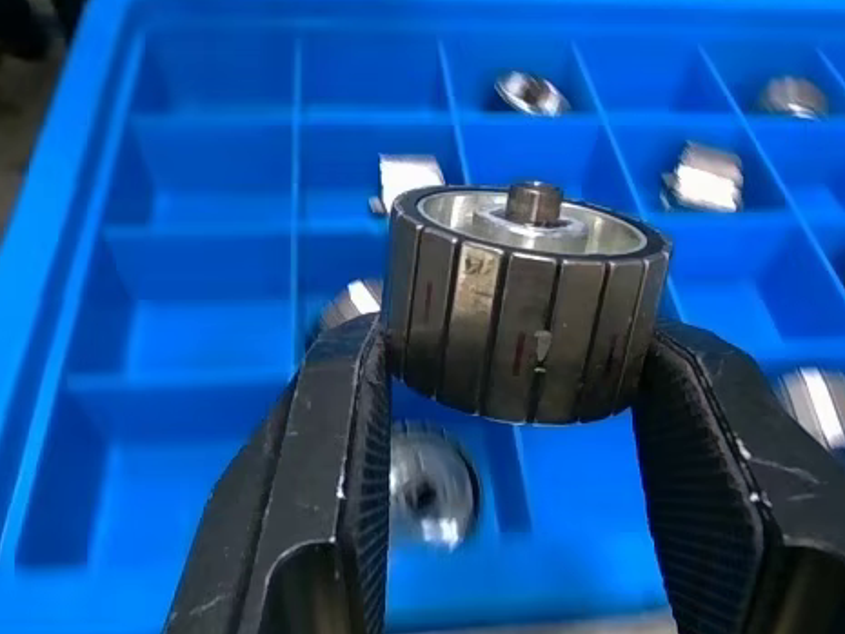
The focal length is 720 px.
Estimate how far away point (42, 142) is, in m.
0.183
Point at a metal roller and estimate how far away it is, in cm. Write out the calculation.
Position in the image: (526, 304)
Edges: (385, 287), (656, 318)
Size in pixels = sqrt((656 - 385)^2 + (318 - 287)^2) = 273 px
Physical size: about 3.4 cm
Depth = focal length * physical size / size in pixels = 720 * 3.4 / 273 = 9.0 cm
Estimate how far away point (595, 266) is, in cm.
8.0
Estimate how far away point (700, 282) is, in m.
0.231
